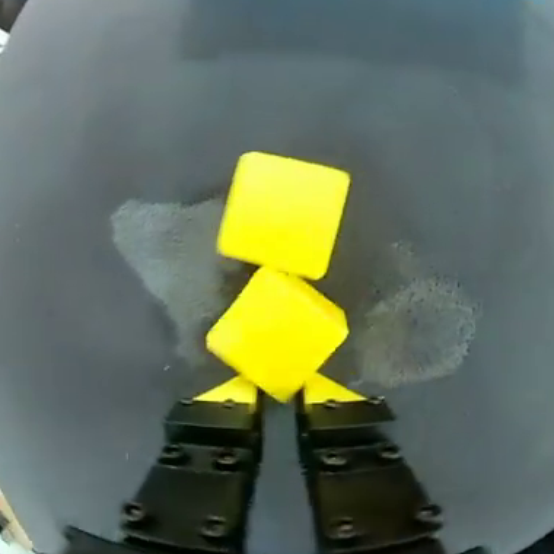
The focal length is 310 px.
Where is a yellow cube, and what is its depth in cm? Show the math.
Location: (283, 213)
Edges: (228, 200), (337, 227)
Span in pixels = √((337 − 228)² + (227 − 200)²) = 112 px
True span ≈ 3.2 cm
Depth = focal length × true span / span in pixels = 310 × 3.2 / 112 = 8.9 cm
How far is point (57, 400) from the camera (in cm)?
13.1
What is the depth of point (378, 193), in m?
0.108
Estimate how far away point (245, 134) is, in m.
0.115
